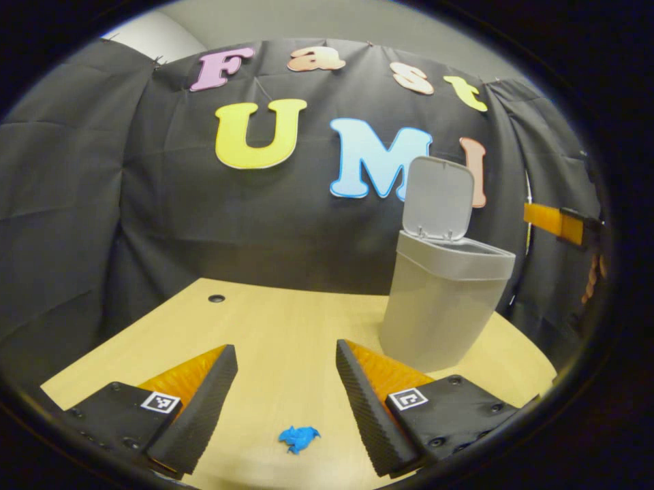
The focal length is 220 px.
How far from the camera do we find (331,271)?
80.5cm

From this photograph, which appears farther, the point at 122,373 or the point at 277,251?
the point at 277,251

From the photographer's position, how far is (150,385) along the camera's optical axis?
0.06 metres

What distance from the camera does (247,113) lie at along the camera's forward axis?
654 millimetres

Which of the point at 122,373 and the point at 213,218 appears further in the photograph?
the point at 213,218

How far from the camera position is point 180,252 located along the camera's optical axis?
2.434 feet

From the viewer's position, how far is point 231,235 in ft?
2.45

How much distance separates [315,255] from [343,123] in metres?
0.57

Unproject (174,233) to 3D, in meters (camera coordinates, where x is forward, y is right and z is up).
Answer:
(0.723, -0.609, 0.057)

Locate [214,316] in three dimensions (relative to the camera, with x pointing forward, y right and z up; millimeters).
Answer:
(539, -319, -238)

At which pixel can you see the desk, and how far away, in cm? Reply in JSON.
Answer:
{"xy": [270, 327], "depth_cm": 54.2}

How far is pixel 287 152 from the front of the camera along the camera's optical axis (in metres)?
0.70

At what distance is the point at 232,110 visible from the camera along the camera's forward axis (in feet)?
2.10

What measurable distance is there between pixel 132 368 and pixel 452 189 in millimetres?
894

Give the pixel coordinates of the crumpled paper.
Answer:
(298, 437)

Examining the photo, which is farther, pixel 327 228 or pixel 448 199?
pixel 327 228

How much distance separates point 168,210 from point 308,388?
2.816 ft

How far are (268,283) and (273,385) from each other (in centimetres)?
50.9

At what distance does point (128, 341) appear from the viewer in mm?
307
